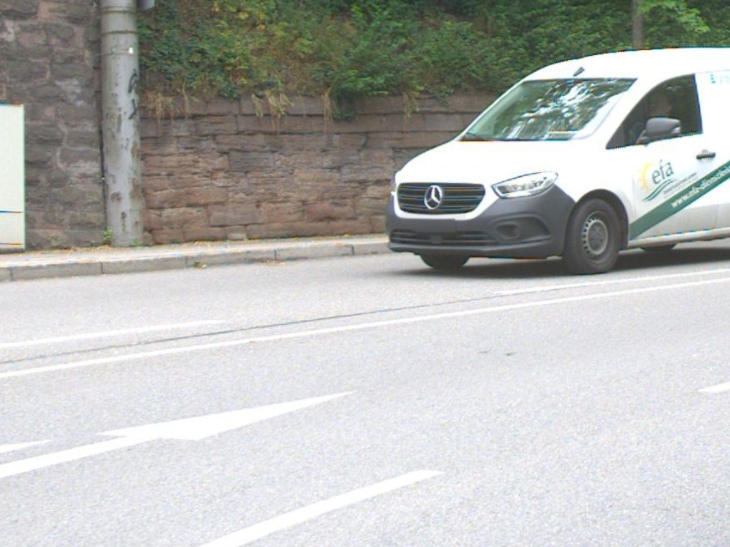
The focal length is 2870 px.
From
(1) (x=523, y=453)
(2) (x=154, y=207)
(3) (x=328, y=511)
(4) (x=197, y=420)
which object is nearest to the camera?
(3) (x=328, y=511)

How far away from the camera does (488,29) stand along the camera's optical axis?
107 ft

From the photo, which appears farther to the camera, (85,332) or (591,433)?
(85,332)

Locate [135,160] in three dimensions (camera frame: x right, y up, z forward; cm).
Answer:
(-228, 111, 2845)

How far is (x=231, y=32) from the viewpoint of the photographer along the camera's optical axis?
98.6 ft

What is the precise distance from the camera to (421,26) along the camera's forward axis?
31.5 metres

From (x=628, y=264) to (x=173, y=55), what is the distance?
809 centimetres

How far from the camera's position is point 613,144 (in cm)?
2283

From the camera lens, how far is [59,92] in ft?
92.2

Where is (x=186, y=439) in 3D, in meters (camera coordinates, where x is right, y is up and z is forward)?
(-0.79, -0.73, 12.72)

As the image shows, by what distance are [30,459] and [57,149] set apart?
52.8 feet

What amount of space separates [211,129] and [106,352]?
13058 mm

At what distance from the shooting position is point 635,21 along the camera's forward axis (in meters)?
33.7

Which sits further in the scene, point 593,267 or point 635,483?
point 593,267

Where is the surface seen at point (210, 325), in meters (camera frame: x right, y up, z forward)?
(-0.99, -0.33, 18.39)

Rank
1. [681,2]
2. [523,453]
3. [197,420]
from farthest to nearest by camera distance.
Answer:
[681,2] > [197,420] > [523,453]

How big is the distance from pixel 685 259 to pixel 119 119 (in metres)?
6.62

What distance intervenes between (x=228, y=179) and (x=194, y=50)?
1387 mm

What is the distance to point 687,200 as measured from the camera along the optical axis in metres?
23.3

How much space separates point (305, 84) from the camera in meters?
30.4

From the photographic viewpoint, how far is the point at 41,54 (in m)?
28.0

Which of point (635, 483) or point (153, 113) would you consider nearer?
point (635, 483)

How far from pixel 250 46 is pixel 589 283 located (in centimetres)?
886
